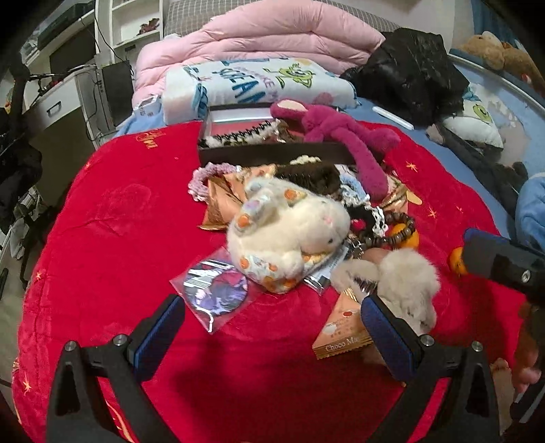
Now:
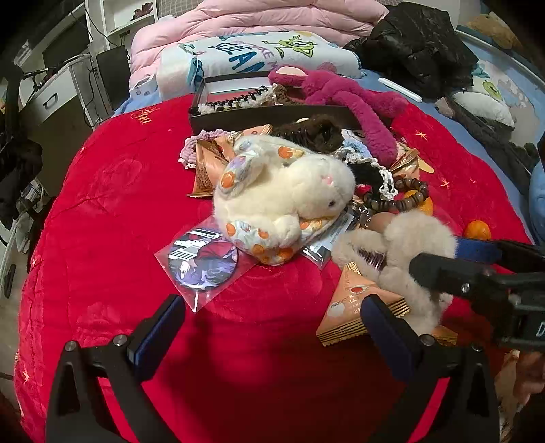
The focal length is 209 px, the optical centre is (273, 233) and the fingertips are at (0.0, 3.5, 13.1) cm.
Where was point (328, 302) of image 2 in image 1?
[323, 323]
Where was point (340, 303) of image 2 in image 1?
[333, 324]
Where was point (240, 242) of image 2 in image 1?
[253, 274]
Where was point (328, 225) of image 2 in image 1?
[327, 258]
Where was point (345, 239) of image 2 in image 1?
[343, 268]
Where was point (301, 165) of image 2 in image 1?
[305, 207]
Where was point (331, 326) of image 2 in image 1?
[324, 342]
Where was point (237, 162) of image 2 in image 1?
[252, 205]
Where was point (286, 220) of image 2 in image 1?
[292, 255]
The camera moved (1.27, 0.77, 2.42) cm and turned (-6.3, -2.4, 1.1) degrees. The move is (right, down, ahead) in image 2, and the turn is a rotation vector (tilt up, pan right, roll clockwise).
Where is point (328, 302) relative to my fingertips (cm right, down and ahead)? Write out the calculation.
In image 1: (323, 323)
Lens distortion: small
Without the rotation = (323, 323) rotated by (6.3, 2.4, -1.1) degrees = (332, 297)
Parallax in y = 297 - 302 = -5 px, too small to triangulate
Depth ≈ 13.8 cm
Right of the camera ≈ 3.9 cm
Down from the camera ≈ 4.8 cm
From the fingertips = (right, down, depth) - fingertips = (3.9, 4.8, 13.8) - (0.0, 3.5, 13.1) = (3.9, 1.3, 0.7) cm
Is that point where the fingertips would close? maybe
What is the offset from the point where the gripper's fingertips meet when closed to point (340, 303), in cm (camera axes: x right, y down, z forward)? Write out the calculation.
In image 1: (333, 324)
Lens distortion: too large to triangulate
Depth ≈ 12.0 cm
Right of the camera ≈ 4.2 cm
Down from the camera ≈ 4.3 cm
From the fingertips = (right, down, depth) - fingertips = (4.2, 4.3, 12.0) - (0.0, 3.5, 13.1) = (4.2, 0.8, -1.1) cm
Is that point where the fingertips would close? maybe
